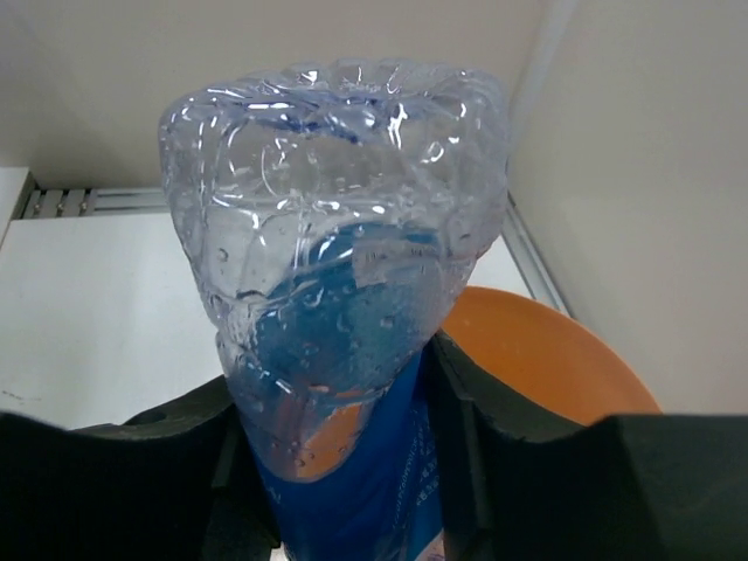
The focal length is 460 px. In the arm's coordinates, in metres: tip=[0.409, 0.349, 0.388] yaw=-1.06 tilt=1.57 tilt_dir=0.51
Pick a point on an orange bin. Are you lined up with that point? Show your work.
Orange bin: at (526, 344)
Going straight down, the gripper lands at: (313, 544)
Error right in the image: about 0.137 m
Error up in the image: about 0.101 m
Image right, in the arm's axes = (cos(yaw), sin(yaw)) = (cos(-1.06), sin(-1.06)) = (0.489, -0.872)
Image up, in the arm's axes = (-sin(yaw), cos(yaw)) = (0.872, 0.489)
Move = error right * image right + error up * image up = 0.137 * (0.489, -0.872) + 0.101 * (0.872, 0.489) = (0.155, -0.070) m
Goal = tip + move = (0.409, 0.349) + (0.155, -0.070) = (0.564, 0.279) m
Length of the move = sqrt(0.155^2 + (-0.070)^2) = 0.170 m
Lined up (within 0.02 m)? 0.170 >= 0.02, so no
